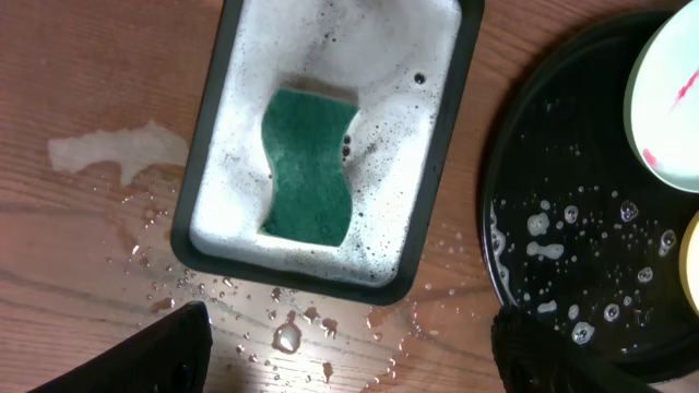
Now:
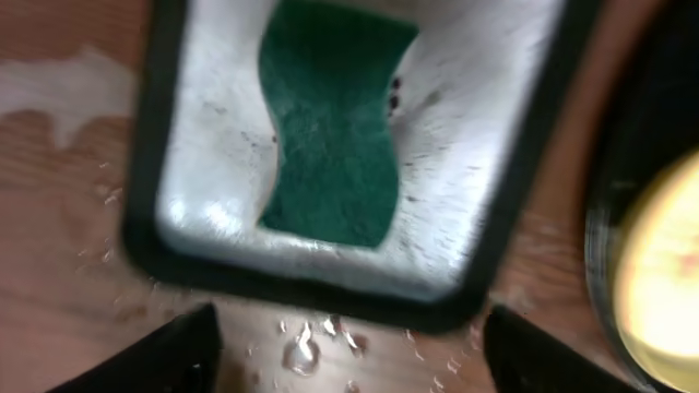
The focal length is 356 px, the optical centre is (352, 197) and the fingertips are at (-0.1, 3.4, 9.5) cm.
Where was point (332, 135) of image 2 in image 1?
[307, 172]
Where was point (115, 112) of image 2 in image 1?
[165, 162]
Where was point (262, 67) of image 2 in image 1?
[264, 131]
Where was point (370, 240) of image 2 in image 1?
[334, 240]
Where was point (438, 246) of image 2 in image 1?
[381, 246]
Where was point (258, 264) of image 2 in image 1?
[258, 261]
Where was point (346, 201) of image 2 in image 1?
[317, 213]
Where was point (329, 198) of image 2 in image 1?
[306, 211]
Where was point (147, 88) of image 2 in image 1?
[193, 146]
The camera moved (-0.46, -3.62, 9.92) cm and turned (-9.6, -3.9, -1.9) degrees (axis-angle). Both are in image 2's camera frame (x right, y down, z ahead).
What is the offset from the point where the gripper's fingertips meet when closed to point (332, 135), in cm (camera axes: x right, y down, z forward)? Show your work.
Match in image 1: (307, 172)
Lens distortion: small
With the camera's turn undone = (307, 172) rotated by (9.6, 3.9, 1.9) degrees = (333, 110)
Disparity in y = 110 - 135 = -25 px
Pixels from centre = 110 - 197 = -87 px
Depth = (focal length * move down - pixels from centre * move ahead) / disparity = (356 * (-3.62) - (-87) * 9.92) / (-25) = (-1288.72 - (-863.04)) / (-25) = -425.68 / (-25) = 17.0 cm
Right of the camera = (x - centre x) * depth / focal length = (332 - 352) * 17.0 / 356 = -1.0 cm
Down from the camera = (y - centre y) * depth / focal length = (135 - 197) * 17.0 / 356 = -3.0 cm
From the fingertips = (right, down, depth) - fingertips = (-1.0, -3.0, 17.0) - (-0.1, 3.4, 9.5) = (-0.9, -6.4, 7.5) cm
Between the fingers? no
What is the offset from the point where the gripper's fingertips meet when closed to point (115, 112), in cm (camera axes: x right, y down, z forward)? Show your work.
Match in image 1: (165, 162)
Lens distortion: small
With the camera's turn undone = (165, 162) rotated by (9.6, 3.9, 1.9) degrees = (192, 96)
Disparity in x = 192 - 115 = 77 px
Pixels from centre = 192 - 352 = -160 px
Depth = (focal length * move right - pixels from centre * move ahead) / disparity = (356 * (-0.46) - (-160) * 9.92) / 77 = (-163.76 - (-1587.2)) / 77 = 1423.44 / 77 = 18.5 cm
Right of the camera = (x - centre x) * depth / focal length = (115 - 352) * 18.5 / 356 = -12.3 cm
Down from the camera = (y - centre y) * depth / focal length = (112 - 197) * 18.5 / 356 = -4.4 cm
From the fingertips = (right, down, depth) - fingertips = (-12.3, -4.4, 18.5) - (-0.1, 3.4, 9.5) = (-12.2, -7.8, 9.0) cm
Between the fingers? no
